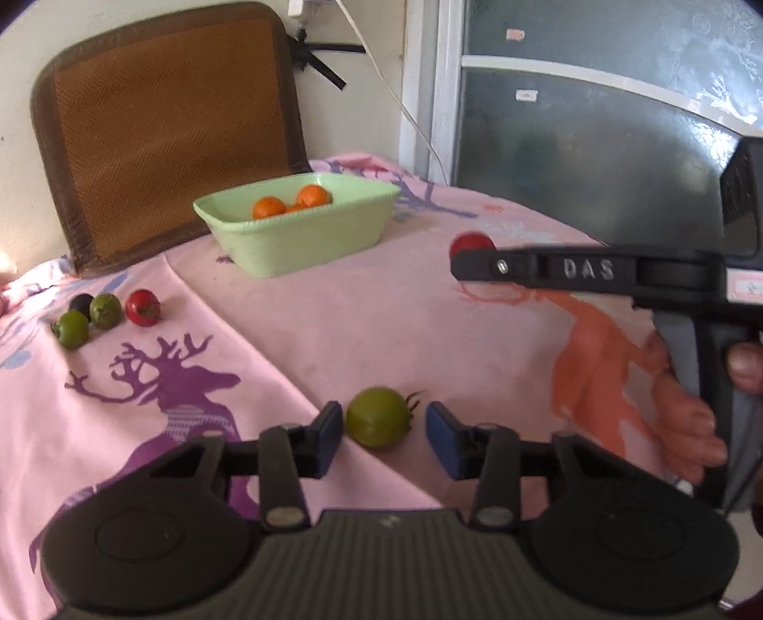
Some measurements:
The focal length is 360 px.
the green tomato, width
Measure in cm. Approx. 2.8 cm.
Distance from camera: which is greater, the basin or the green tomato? The basin.
